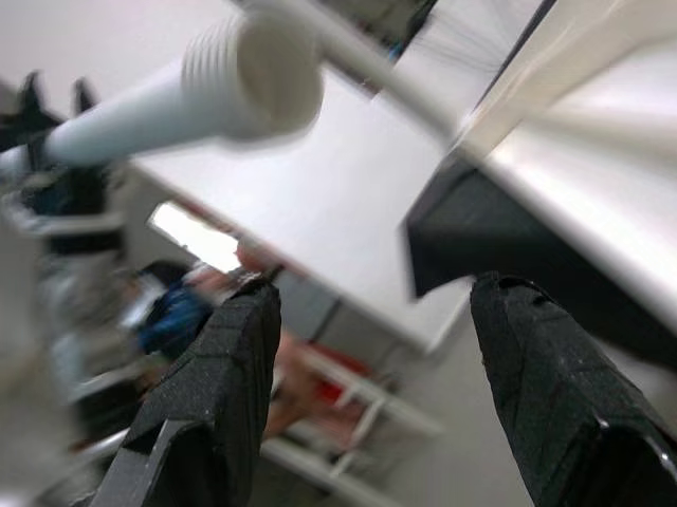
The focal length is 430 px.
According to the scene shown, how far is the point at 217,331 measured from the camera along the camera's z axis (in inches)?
3.00

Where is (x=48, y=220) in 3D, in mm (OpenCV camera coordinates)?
(-245, -24, 355)

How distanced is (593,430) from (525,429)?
1.9cm

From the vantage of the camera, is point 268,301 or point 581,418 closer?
point 581,418

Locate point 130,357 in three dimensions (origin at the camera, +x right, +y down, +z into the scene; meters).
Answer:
(-0.195, 0.101, 0.394)

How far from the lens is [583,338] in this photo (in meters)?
0.070

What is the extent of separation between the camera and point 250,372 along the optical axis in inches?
2.89

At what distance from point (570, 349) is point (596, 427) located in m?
0.013

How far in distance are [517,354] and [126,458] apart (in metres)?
0.065

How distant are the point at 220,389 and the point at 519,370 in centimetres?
5.2

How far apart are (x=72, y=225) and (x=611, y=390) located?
1.312 feet

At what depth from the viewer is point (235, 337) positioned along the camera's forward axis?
0.073 meters

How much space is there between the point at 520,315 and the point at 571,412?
1.9 cm

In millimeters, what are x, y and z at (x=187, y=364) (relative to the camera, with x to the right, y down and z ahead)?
(-25, 19, 69)

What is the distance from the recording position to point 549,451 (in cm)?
6.8

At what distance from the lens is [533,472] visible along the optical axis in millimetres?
73

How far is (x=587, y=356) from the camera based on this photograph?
6.6 centimetres

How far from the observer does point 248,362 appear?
0.073m

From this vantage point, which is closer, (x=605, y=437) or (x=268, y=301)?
(x=605, y=437)

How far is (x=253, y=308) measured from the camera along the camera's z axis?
8.1 centimetres

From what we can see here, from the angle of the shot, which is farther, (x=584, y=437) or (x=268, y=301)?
(x=268, y=301)
